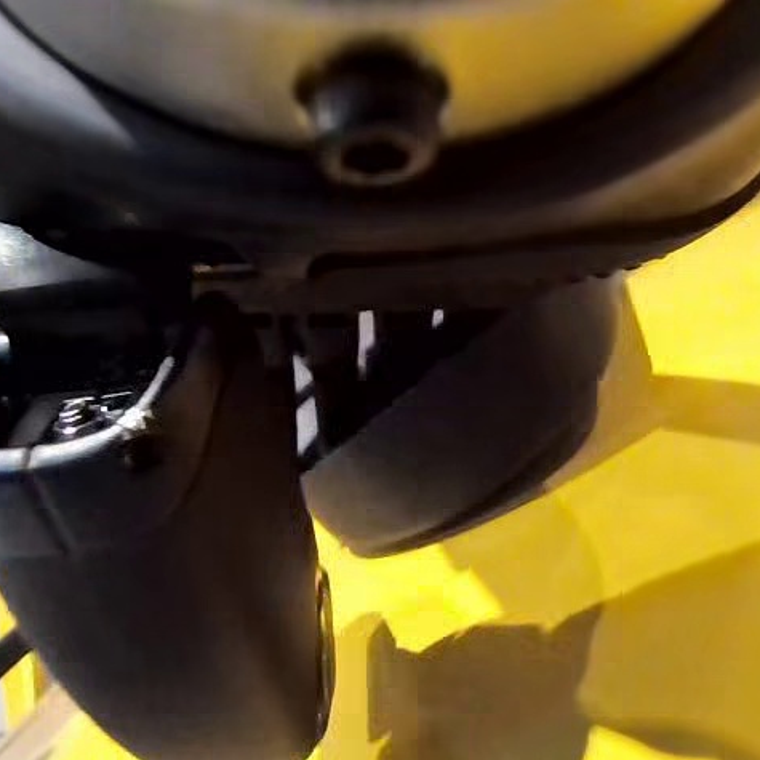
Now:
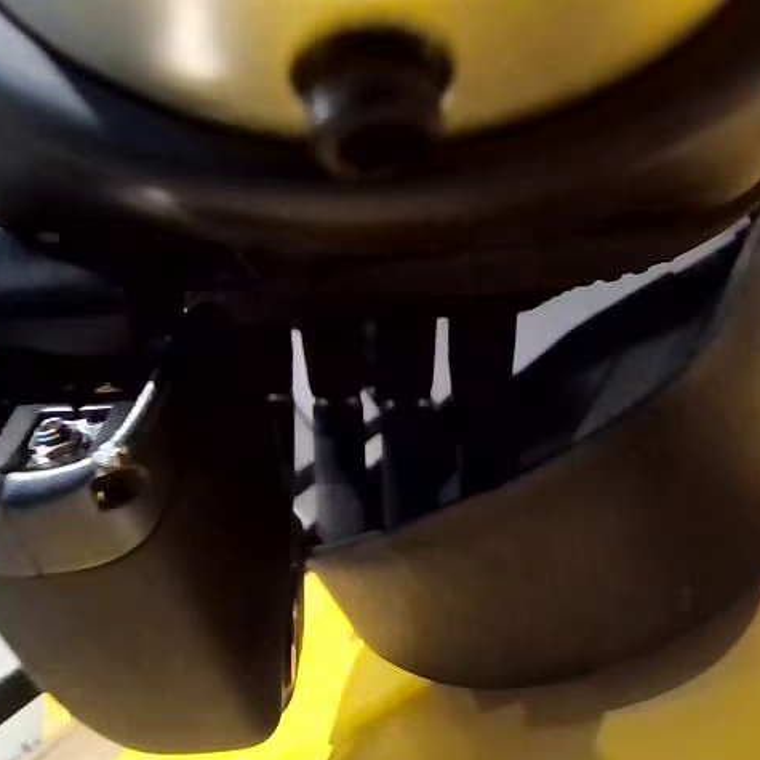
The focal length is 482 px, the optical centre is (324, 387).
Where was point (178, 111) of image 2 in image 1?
on the gripper
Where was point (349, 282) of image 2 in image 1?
on the gripper
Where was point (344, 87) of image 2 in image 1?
on the gripper
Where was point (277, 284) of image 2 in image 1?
on the gripper
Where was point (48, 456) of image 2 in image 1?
moved
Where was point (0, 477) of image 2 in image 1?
moved
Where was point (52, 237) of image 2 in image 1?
on the gripper
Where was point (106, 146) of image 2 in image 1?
on the gripper
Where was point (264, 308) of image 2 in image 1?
on the gripper
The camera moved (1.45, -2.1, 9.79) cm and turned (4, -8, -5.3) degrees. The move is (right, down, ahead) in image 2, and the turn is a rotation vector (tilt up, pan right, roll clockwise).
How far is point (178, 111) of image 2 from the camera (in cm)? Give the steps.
Same point in image 1: it moves with the camera, so can't triangulate
Depth by eye ~ 4.7 cm
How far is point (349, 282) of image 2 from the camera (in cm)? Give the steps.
Same point in image 1: it moves with the camera, so can't triangulate
Depth by eye ~ 6.3 cm
